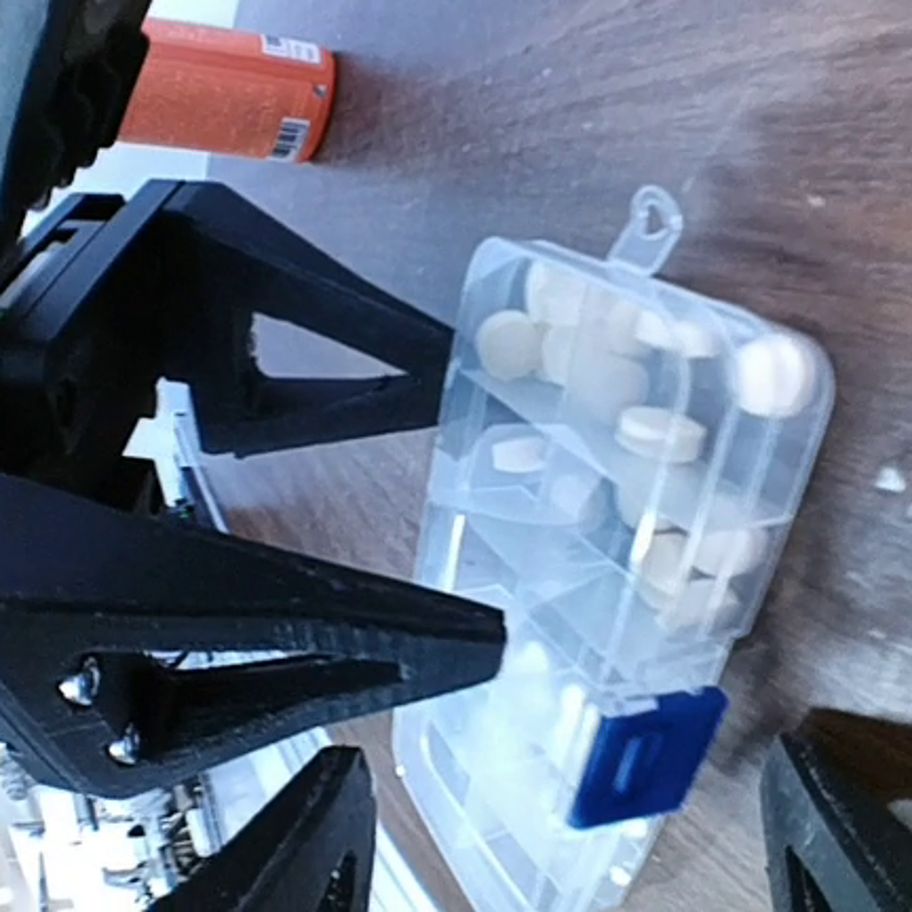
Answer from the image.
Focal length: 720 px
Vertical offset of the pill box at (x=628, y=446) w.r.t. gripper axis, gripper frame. Up 4.1 cm.
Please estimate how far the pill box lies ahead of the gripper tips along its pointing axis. Approx. 2.6 cm.
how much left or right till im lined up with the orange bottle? Left 13.1 cm.
